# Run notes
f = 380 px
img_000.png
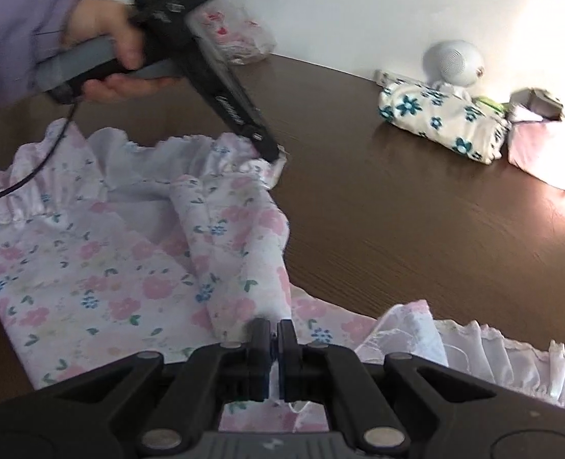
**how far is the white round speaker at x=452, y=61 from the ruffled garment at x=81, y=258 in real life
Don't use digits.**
Fifty-nine centimetres.

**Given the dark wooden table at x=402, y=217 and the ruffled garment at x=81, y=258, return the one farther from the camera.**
The dark wooden table.

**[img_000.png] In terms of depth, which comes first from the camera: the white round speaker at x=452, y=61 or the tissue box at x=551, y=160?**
The tissue box.

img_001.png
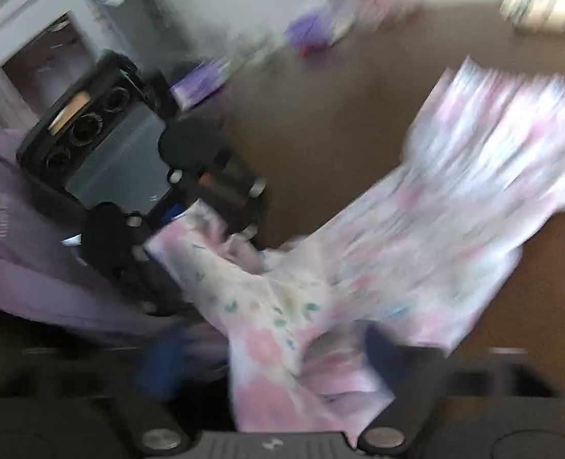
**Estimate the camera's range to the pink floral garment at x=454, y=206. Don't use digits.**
Twenty-three centimetres.

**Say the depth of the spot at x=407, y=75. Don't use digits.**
Forty-eight centimetres.

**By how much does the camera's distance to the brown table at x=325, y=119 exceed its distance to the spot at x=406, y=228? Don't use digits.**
Twenty-five centimetres.

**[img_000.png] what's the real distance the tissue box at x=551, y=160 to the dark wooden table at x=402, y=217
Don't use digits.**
Twenty-nine centimetres.

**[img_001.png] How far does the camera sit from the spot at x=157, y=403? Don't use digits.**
Seven centimetres.

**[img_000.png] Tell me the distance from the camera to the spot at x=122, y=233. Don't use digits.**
Twenty-three centimetres.

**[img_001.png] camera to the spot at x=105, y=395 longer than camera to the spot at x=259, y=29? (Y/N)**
N.

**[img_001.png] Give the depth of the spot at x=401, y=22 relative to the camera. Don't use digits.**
Seventy-three centimetres.

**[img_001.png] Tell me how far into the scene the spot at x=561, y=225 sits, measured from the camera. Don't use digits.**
Nineteen centimetres.

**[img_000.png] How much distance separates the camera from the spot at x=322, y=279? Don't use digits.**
Twenty-four centimetres.

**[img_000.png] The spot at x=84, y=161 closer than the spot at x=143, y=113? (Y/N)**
Y.

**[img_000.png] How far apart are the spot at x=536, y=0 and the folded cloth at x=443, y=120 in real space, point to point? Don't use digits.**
Thirty-three centimetres.

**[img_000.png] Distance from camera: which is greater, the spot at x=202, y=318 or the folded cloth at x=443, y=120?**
The folded cloth at x=443, y=120.

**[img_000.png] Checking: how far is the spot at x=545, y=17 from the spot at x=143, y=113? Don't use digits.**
Sixty-four centimetres.

